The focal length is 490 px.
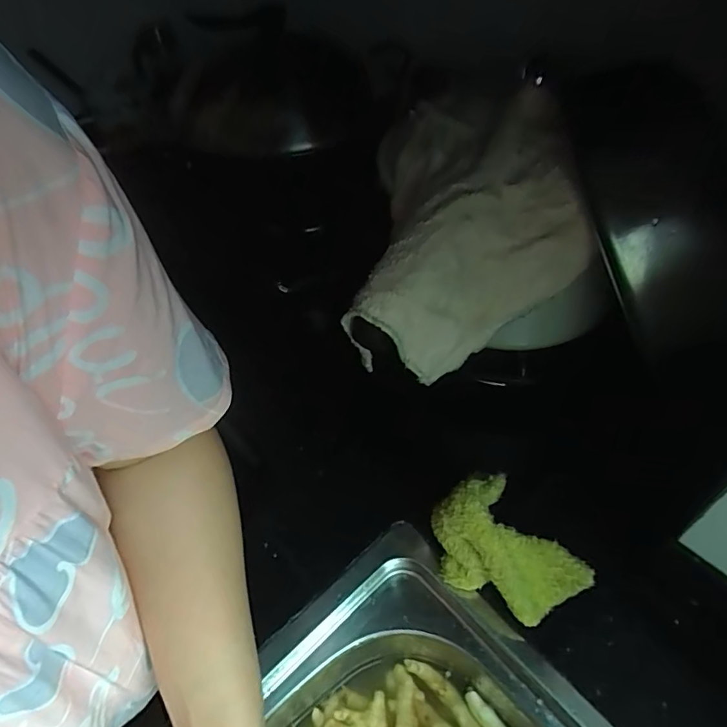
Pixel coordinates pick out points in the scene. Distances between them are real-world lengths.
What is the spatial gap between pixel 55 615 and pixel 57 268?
160 millimetres

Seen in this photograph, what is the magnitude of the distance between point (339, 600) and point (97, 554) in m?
0.253

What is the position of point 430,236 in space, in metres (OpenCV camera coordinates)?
(0.045, -0.085, 0.330)

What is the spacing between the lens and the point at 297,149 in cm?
60.6

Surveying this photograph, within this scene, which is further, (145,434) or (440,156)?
(440,156)

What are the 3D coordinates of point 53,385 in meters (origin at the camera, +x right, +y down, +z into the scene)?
(-0.119, 0.009, 0.191)

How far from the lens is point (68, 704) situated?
0.864 ft

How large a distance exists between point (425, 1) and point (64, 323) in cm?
49.1

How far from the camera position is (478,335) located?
0.381m

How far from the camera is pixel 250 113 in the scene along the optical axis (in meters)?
0.693

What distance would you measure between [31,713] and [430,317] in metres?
0.310

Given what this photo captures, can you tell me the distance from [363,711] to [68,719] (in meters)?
0.280

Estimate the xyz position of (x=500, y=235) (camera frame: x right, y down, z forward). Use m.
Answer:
(0.098, -0.092, 0.355)

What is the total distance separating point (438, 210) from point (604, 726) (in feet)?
1.273

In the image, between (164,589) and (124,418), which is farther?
(164,589)

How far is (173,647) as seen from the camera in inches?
11.16

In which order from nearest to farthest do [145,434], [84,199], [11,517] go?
[84,199]
[11,517]
[145,434]

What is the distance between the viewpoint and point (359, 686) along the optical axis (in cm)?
48.5

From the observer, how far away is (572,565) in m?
0.424

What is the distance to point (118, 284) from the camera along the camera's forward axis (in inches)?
7.33

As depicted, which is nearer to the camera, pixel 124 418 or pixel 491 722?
pixel 124 418

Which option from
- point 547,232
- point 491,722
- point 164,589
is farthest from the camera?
point 491,722

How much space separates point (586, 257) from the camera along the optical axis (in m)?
0.363
